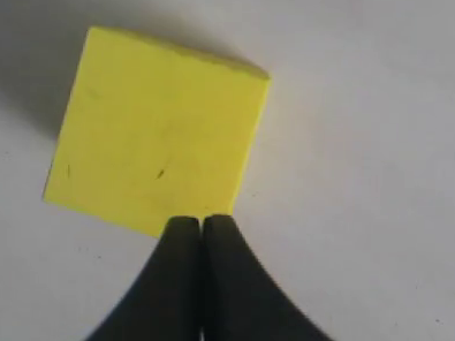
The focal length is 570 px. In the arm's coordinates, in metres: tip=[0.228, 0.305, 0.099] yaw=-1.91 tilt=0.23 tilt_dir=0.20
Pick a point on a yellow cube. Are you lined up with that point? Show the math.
Yellow cube: at (164, 114)
Where the gripper would land: (217, 184)
Gap right in the image: about -0.018 m
Gap up in the image: about 0.020 m
Image right, in the arm's axes = (cos(yaw), sin(yaw)) = (cos(-1.91), sin(-1.91)) = (-0.333, -0.943)
Image up, in the arm's axes = (-sin(yaw), cos(yaw)) = (0.943, -0.333)
Move = gap right * image right + gap up * image up = -0.018 * (-0.333, -0.943) + 0.020 * (0.943, -0.333) = (0.025, 0.010) m
New position = tip + move = (0.228, 0.305) + (0.025, 0.010) = (0.253, 0.315) m
Distance to move = sqrt(0.025^2 + 0.010^2) = 0.027 m
Lined up (within 0.02 m)? 0.027 >= 0.02, so no
